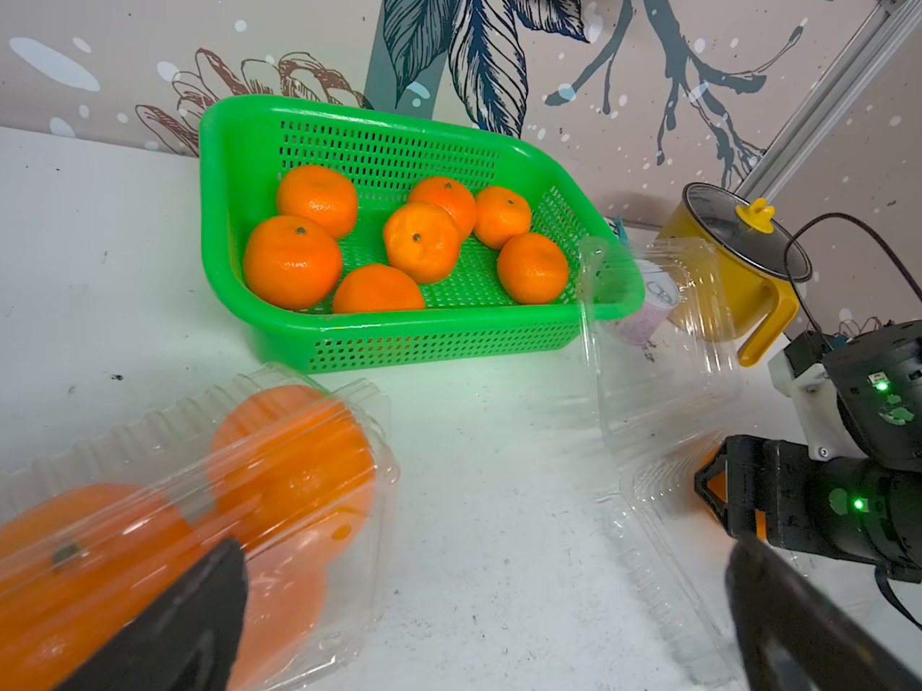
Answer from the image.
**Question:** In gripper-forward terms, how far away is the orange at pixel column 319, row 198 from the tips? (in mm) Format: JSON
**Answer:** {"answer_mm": 365}

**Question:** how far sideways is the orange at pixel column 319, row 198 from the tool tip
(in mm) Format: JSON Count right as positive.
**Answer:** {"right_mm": -148}

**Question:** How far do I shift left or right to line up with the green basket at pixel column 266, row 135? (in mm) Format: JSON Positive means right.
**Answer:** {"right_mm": -201}

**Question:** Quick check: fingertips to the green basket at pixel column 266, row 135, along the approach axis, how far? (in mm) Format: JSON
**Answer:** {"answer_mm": 401}

